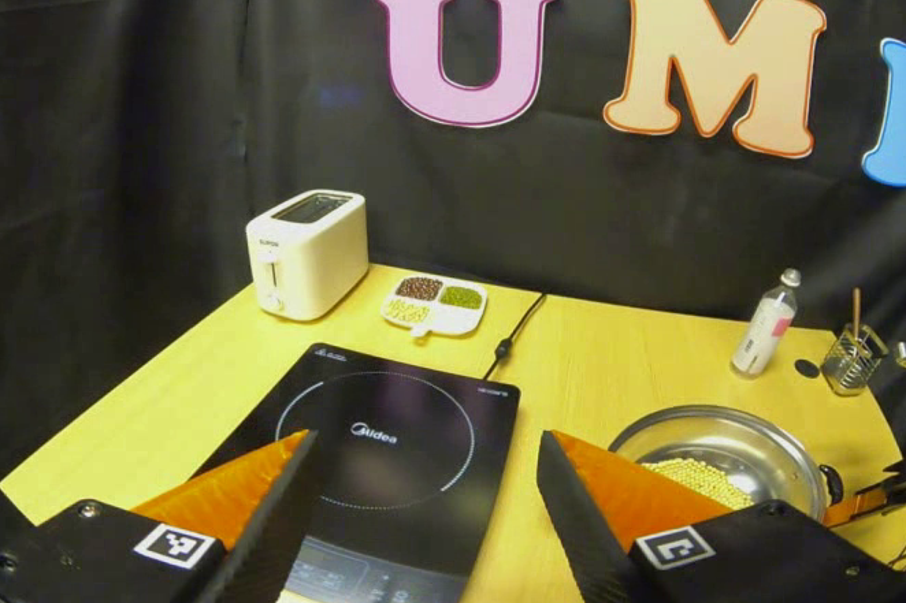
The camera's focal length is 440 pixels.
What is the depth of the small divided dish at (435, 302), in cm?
69.4
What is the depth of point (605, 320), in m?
0.662
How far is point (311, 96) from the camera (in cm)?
73.6
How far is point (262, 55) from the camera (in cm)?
72.9
